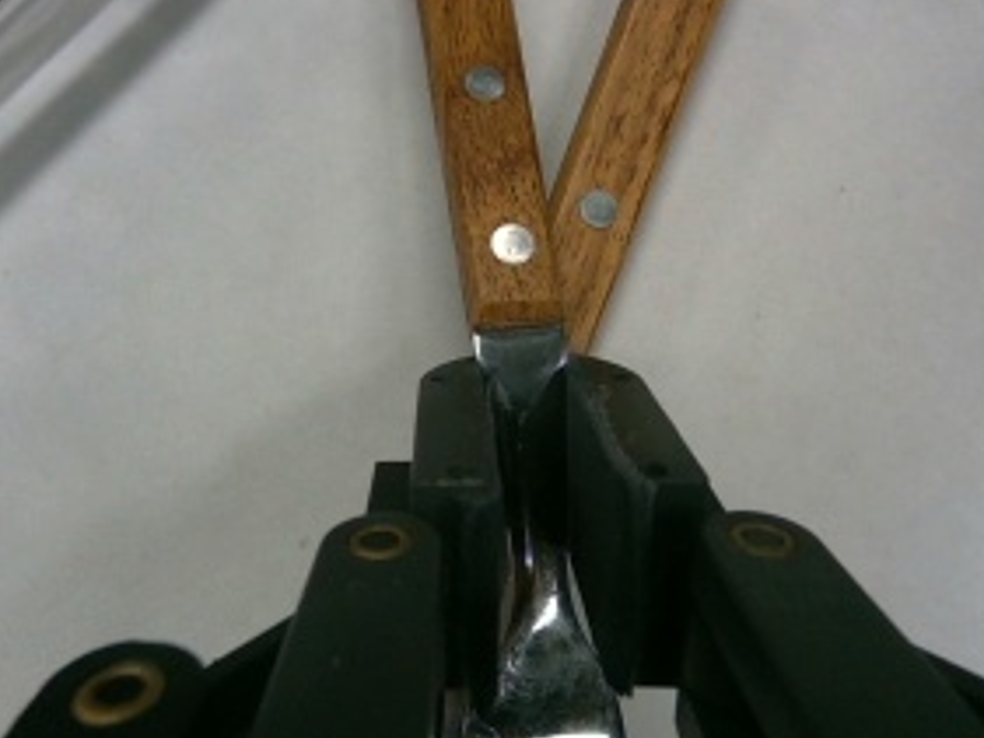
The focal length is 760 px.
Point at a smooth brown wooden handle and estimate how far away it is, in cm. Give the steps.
Position in the image: (484, 124)
Edges: (443, 142), (529, 129)
Size in the image = sqrt((529 - 443)^2 + (142 - 129)^2) = 87 px
Actual size ≈ 1.1 cm
Distance from the camera = focal length * actual size / size in the image = 760 * 1.1 / 87 = 9.6 cm
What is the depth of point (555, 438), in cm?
9.1
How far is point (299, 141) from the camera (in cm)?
12.6
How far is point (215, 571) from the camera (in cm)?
11.1
